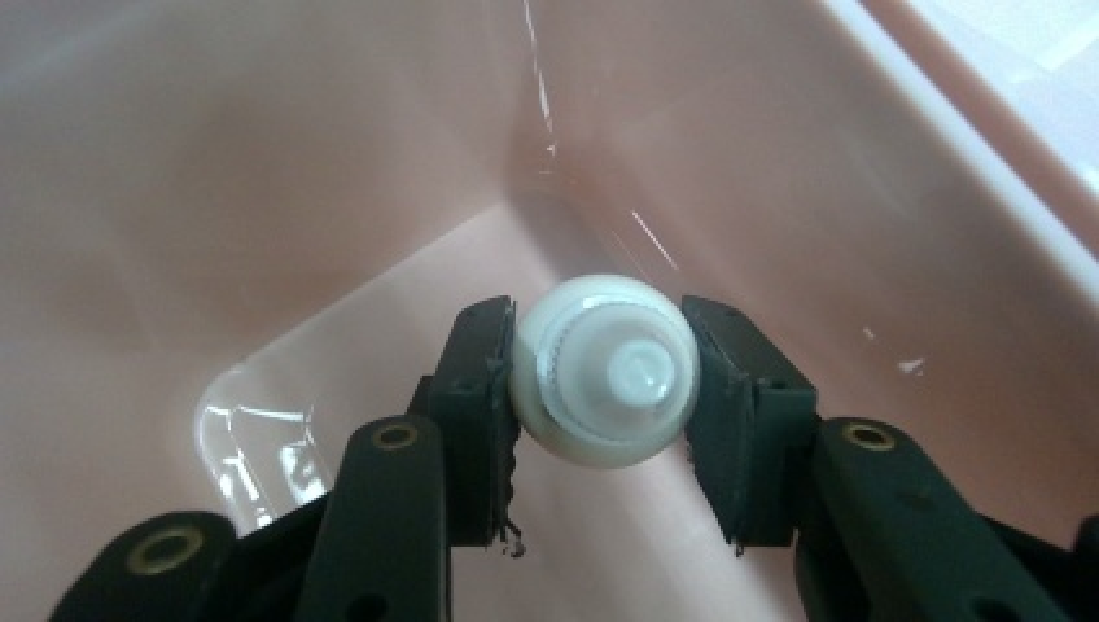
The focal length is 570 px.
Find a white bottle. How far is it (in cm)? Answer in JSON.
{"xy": [605, 374], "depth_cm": 8.1}
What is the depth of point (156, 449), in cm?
16.7
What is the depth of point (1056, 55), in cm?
20.0
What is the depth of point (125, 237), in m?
0.108
